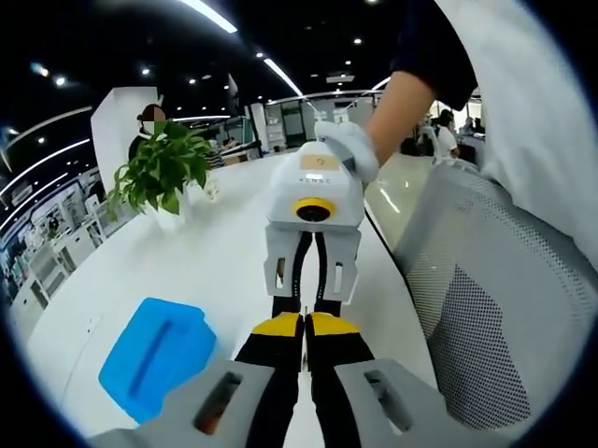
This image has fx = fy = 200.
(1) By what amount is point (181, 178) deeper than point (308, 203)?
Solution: ~36.1 cm
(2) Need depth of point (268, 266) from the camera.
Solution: ~16.5 cm
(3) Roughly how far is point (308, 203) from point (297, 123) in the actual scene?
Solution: ~572.0 cm
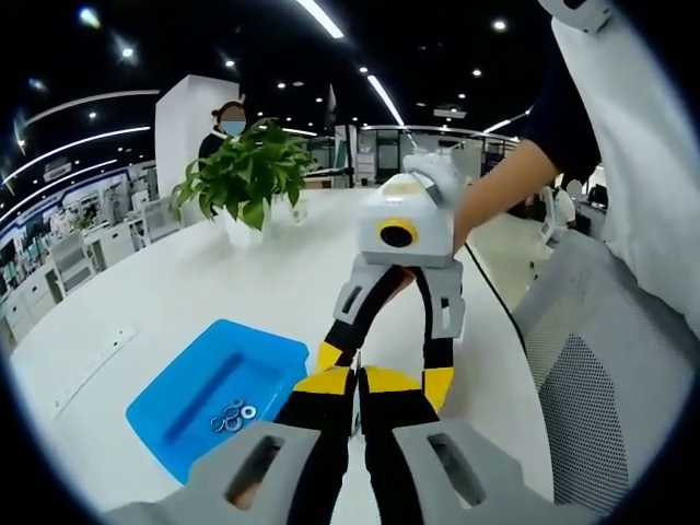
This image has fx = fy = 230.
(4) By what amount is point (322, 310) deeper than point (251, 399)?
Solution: ~14.8 cm
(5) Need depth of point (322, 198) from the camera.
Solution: ~129.8 cm
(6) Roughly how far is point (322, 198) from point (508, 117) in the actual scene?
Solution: ~565.0 cm
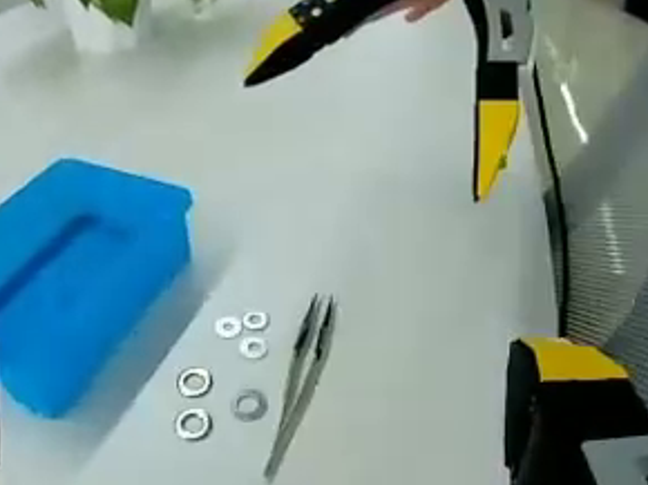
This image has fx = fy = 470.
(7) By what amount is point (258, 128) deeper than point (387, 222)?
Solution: ~10.1 cm
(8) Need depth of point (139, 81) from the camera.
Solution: ~54.4 cm
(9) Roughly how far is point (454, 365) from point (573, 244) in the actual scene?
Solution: ~15.9 cm
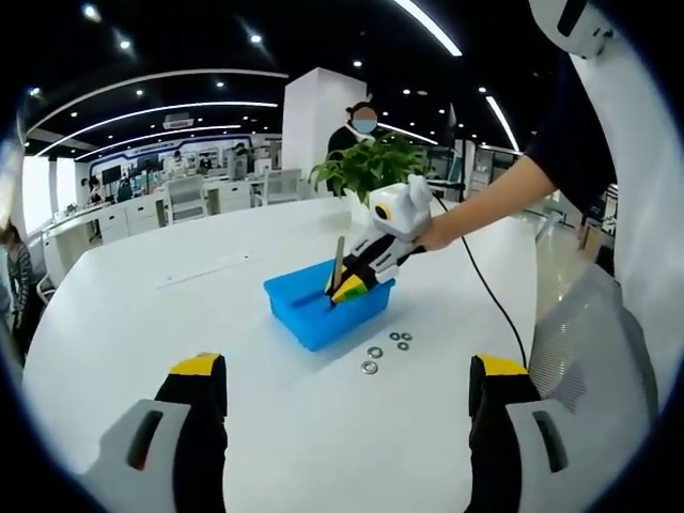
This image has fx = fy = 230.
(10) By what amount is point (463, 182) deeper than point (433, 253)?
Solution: ~119.1 cm
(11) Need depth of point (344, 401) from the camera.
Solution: ~20.1 cm
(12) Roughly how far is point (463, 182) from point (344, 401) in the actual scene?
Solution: ~208.3 cm
